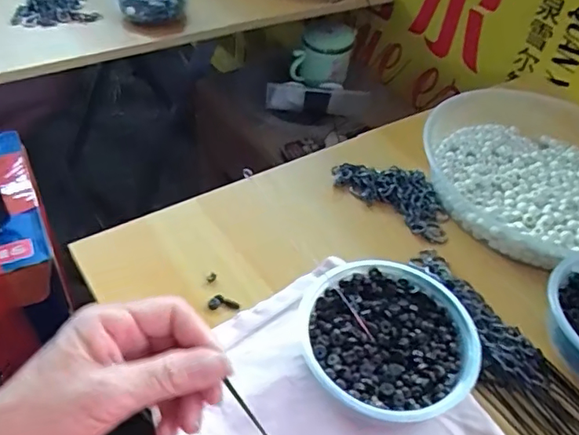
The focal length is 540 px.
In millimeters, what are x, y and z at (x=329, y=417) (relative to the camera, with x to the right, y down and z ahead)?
(25, 126, 339)

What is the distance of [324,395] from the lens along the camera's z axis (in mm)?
348

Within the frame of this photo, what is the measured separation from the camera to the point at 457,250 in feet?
1.495

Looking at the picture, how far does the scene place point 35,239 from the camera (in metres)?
0.490

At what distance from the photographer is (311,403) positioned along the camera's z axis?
343mm

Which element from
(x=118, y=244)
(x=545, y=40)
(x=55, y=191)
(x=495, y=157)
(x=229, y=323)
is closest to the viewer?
(x=229, y=323)

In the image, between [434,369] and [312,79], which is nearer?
[434,369]

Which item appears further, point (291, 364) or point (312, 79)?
point (312, 79)

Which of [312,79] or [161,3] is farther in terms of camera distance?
[312,79]

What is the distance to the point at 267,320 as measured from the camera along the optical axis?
0.385 m

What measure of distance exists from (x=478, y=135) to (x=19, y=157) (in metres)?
0.480

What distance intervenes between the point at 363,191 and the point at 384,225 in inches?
1.56

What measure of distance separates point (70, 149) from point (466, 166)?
92.3 cm

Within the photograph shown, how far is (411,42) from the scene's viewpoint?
83.3 centimetres

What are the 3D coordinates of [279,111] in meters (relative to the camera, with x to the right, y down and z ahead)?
(-0.015, -0.157, 0.800)

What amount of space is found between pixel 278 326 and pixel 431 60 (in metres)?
0.585

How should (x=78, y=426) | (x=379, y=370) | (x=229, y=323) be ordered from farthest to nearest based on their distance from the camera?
(x=229, y=323) > (x=379, y=370) > (x=78, y=426)

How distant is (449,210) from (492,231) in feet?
0.149

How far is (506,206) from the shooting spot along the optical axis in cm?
47.0

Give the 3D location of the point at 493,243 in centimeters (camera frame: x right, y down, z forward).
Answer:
(17.1, 2.2, 44.9)

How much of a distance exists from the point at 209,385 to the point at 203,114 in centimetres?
79.0

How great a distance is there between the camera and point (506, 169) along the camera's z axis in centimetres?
51.2

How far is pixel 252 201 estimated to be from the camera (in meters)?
0.486
